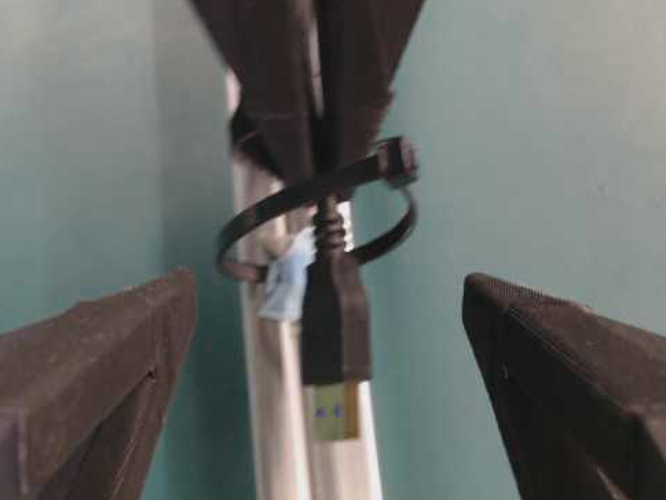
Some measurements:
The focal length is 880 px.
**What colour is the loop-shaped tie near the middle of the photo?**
Black

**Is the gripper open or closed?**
The gripper is open, with a wide gap between its two fingers.

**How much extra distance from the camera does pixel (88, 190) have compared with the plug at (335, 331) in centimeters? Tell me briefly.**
My estimate is 6.9 centimeters.

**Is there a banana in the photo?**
No, there is no banana in the photo.

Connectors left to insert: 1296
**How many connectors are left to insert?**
There are 1296 connectors left to insert.

